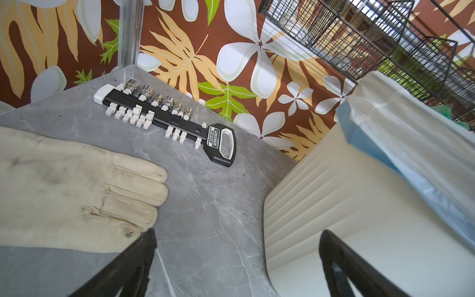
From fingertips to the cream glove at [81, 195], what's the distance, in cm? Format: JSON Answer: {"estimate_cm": 24.0}
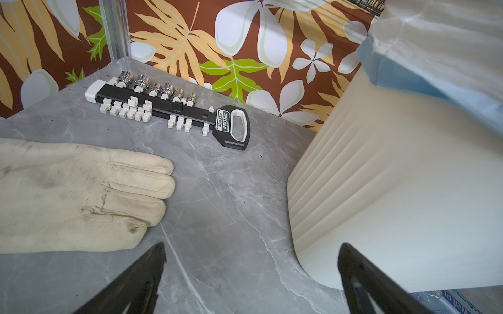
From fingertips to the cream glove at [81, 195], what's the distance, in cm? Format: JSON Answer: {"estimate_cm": 24.2}
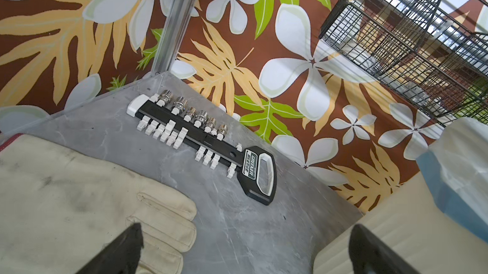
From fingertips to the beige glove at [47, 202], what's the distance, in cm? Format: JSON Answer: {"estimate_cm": 25.6}
